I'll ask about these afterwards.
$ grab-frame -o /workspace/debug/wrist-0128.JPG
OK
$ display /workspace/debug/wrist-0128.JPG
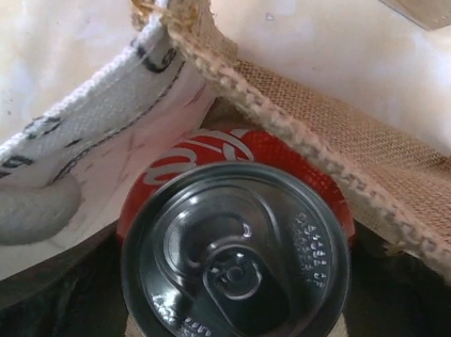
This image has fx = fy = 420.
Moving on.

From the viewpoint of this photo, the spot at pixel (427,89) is 20cm away.
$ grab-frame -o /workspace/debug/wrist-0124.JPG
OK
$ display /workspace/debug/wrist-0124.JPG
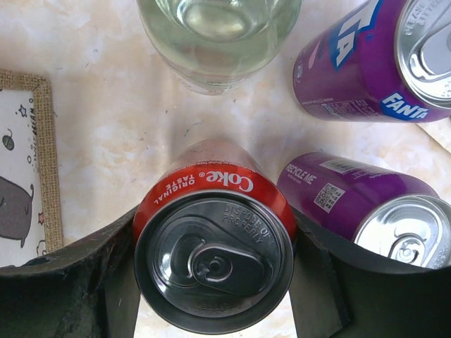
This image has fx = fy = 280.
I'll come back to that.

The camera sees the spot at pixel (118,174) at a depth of 22cm.
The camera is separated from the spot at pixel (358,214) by 12cm.
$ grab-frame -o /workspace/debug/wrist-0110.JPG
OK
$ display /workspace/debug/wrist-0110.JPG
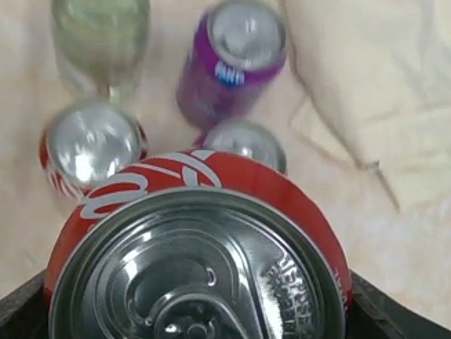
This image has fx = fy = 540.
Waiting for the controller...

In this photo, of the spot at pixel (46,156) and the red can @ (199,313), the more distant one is the spot at pixel (46,156).
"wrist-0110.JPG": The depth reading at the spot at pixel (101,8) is 32cm.
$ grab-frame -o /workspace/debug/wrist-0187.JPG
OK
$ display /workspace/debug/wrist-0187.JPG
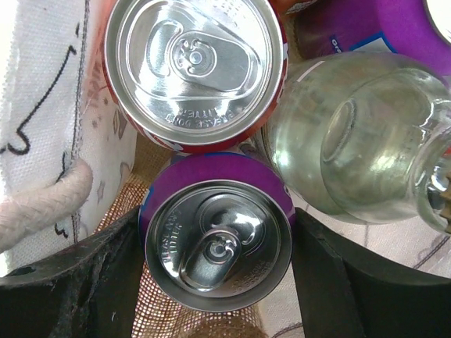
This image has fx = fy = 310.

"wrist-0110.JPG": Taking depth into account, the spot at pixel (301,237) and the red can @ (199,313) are 2cm apart.
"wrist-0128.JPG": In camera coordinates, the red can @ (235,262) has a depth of 10cm.
